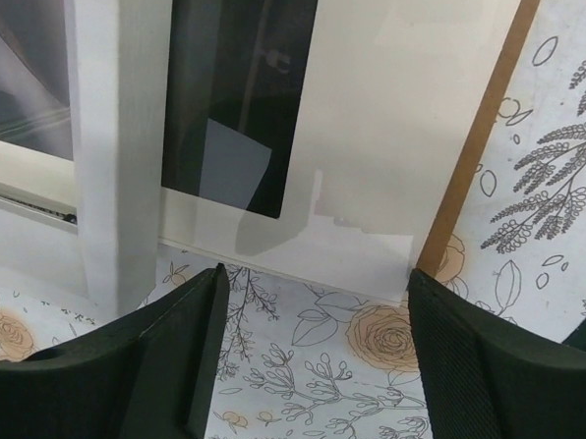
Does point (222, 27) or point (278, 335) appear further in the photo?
point (278, 335)

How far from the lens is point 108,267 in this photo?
0.473ft

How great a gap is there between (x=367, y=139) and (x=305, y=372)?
0.378ft

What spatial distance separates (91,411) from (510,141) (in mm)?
121

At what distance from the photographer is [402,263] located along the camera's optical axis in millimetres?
144

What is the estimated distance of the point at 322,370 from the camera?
0.19 metres

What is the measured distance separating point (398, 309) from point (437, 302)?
5.6cm

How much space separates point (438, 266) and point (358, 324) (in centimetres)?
4.2

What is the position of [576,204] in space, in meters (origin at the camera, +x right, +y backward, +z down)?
(0.087, -0.123, -0.005)

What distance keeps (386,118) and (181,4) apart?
0.07 metres

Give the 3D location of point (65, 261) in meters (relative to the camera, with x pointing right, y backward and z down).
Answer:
(-0.081, -0.156, 0.015)

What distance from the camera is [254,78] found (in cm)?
12.7

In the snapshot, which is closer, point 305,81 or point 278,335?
point 305,81

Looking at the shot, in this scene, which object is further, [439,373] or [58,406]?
[439,373]

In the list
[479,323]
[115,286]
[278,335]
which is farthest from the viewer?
[278,335]

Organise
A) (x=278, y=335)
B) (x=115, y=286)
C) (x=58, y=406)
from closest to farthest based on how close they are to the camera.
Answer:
(x=58, y=406) < (x=115, y=286) < (x=278, y=335)

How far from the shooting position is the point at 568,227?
5.02 inches

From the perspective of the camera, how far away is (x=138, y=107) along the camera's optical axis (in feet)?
0.39

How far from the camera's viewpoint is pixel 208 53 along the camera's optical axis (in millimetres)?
126

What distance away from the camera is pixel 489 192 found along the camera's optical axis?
0.422ft

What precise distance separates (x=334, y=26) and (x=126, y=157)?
70 mm

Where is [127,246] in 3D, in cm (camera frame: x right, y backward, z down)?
(-5.5, -14.4, 0.9)

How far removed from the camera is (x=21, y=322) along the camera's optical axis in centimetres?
22.6
